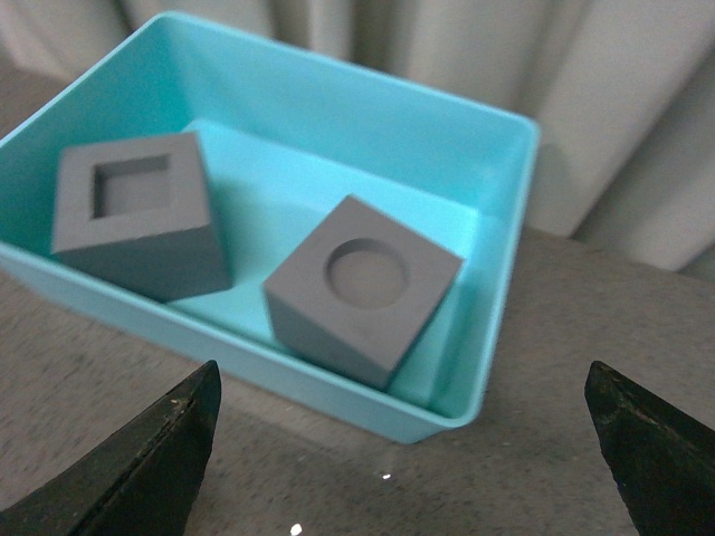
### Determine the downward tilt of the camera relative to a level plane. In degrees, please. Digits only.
57

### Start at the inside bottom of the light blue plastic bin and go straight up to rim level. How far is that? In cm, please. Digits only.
9.7

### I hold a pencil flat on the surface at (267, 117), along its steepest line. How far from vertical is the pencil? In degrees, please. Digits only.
3

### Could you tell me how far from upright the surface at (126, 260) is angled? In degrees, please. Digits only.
1

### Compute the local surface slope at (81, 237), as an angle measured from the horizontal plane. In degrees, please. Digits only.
3

